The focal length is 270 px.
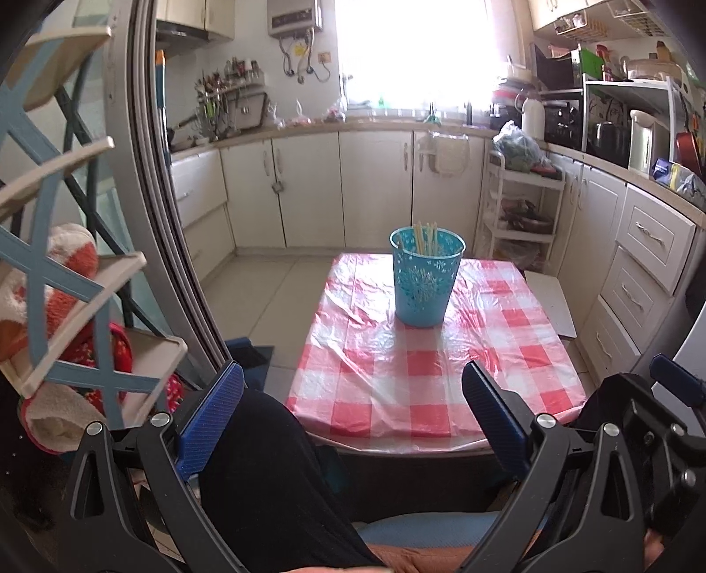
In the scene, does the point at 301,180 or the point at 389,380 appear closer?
the point at 389,380

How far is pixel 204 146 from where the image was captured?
4.197 feet

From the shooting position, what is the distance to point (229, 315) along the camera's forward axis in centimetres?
128.3

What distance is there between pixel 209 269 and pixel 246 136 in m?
0.83

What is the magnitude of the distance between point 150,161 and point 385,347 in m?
0.58

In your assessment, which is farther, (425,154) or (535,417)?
(425,154)

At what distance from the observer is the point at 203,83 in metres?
1.41

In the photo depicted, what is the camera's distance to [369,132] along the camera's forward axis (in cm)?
124.9

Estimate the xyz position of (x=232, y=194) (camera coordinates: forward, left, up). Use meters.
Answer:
(1.549, 0.745, 0.589)

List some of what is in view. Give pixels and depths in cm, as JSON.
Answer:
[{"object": "white board", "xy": [550, 300], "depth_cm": 79.4}, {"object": "white trolley", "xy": [523, 221], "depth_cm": 112.3}, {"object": "red-and-white checked cloth", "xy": [424, 366], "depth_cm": 44.0}, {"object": "turquoise perforated holder", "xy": [426, 278], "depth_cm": 45.4}]

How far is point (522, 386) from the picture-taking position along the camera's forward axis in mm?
368

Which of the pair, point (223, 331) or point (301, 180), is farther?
point (301, 180)

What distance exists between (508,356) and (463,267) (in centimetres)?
32.8

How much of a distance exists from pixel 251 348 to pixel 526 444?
842 millimetres

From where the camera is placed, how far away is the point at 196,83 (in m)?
1.39

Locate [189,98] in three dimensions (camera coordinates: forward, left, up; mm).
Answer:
(1407, 1202, 1422)

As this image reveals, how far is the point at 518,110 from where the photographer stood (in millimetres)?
1132

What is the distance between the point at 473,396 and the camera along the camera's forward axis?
96 mm
